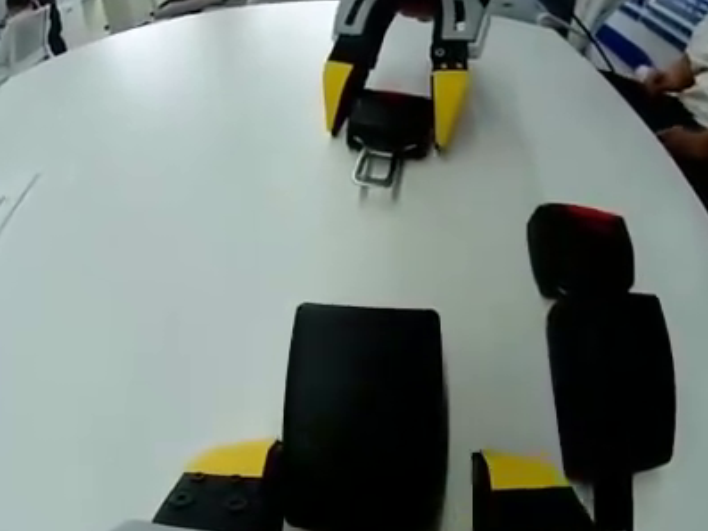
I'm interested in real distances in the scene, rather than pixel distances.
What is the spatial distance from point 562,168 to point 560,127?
2.54 inches

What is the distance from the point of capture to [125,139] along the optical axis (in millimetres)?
259

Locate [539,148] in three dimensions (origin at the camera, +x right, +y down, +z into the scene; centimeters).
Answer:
(13.4, -8.6, 24.3)

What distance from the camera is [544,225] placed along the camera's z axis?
0.165 metres

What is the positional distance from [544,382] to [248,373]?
4.85 inches

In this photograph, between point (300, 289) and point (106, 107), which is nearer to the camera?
point (300, 289)

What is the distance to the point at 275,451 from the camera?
101mm

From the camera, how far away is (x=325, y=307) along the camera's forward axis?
12.8 centimetres

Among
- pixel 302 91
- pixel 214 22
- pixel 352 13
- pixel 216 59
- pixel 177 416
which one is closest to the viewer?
pixel 177 416

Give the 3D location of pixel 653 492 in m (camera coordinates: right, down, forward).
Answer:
(0.129, 0.098, 0.102)

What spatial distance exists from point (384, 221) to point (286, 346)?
0.083 metres

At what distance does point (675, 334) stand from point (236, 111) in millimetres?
336

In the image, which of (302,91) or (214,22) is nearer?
(302,91)

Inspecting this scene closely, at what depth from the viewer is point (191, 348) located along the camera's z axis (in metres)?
0.151

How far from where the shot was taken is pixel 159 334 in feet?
0.509

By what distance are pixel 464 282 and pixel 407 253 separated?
0.101 feet

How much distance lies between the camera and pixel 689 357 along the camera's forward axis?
140 mm

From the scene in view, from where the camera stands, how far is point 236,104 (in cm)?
27.9

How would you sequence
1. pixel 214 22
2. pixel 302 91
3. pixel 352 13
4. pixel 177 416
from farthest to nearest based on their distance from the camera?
pixel 214 22, pixel 302 91, pixel 352 13, pixel 177 416

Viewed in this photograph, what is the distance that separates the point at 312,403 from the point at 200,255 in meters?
0.110

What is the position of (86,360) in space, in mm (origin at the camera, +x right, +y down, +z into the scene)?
(-130, 45, 145)

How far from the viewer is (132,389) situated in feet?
0.453

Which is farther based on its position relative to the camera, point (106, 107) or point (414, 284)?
point (106, 107)
